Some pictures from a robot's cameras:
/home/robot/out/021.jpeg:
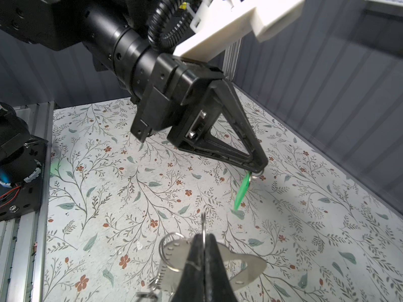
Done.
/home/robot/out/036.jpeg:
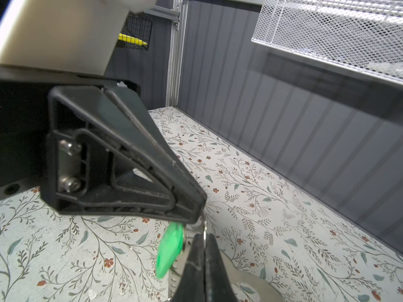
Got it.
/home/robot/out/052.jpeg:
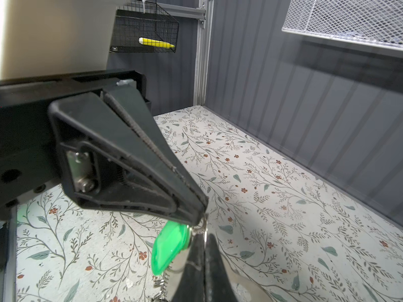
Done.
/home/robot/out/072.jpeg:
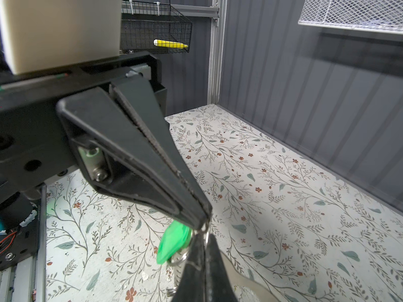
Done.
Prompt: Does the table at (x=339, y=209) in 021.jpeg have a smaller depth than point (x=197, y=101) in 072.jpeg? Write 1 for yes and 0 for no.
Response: 1

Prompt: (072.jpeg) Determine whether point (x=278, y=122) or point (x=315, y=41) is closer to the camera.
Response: point (x=315, y=41)

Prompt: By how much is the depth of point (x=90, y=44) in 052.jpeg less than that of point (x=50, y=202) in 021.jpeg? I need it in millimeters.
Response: 267

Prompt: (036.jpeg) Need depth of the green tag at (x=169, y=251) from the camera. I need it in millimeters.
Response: 92

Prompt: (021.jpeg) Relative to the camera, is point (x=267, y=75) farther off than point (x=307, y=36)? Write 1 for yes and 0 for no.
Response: 1

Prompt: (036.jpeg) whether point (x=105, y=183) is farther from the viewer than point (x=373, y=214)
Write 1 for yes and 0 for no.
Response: 0

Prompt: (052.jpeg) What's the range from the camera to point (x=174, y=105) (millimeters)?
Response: 856

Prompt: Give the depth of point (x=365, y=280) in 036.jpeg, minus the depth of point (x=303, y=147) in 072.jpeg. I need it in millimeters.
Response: -246

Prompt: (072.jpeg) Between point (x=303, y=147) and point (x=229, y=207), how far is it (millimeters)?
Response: 391

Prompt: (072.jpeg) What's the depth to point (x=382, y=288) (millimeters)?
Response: 305

